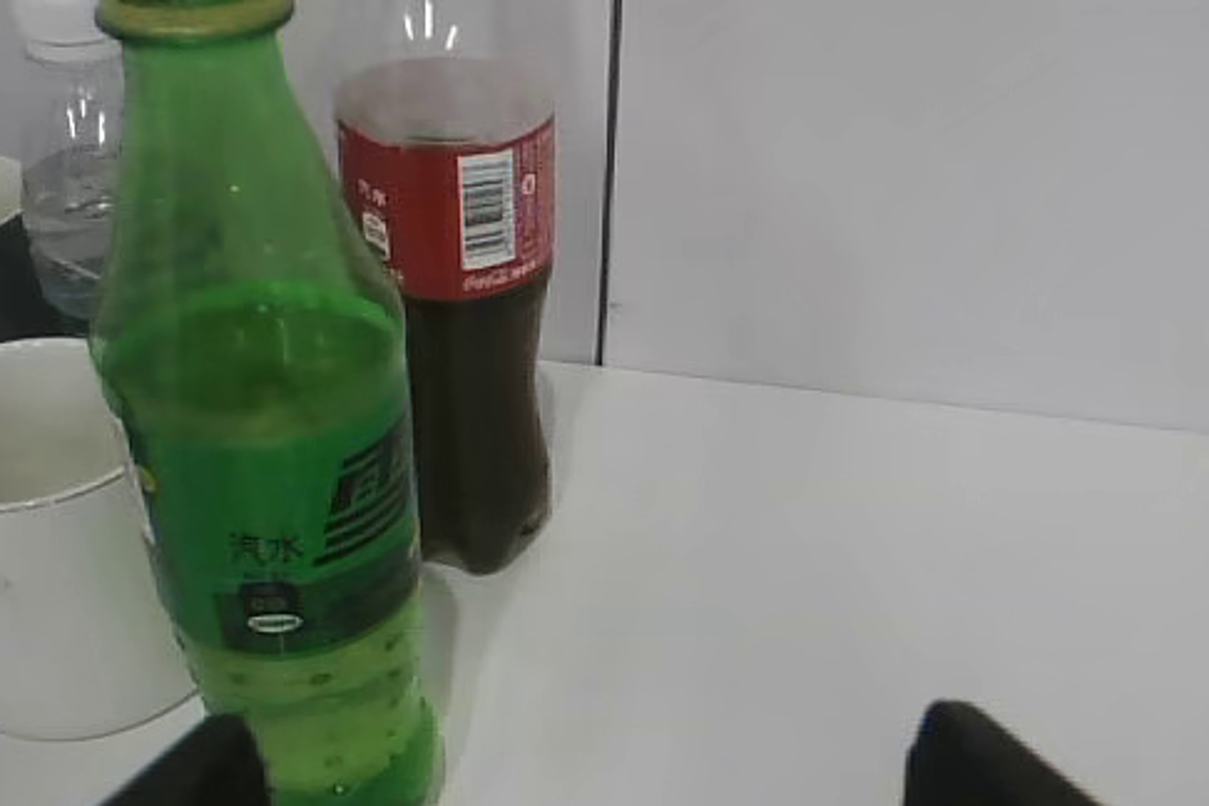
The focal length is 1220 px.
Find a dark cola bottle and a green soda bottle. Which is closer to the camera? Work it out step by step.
Dark cola bottle: pixel (458, 299), depth ≈ 31.9 cm
Green soda bottle: pixel (267, 498), depth ≈ 20.9 cm
Compare the depths: 20.9 < 31.9
Answer: green soda bottle
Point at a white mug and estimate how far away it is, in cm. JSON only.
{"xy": [16, 533], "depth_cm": 28.2}
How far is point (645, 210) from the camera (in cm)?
42.9
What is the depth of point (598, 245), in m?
0.439
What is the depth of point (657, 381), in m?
0.464
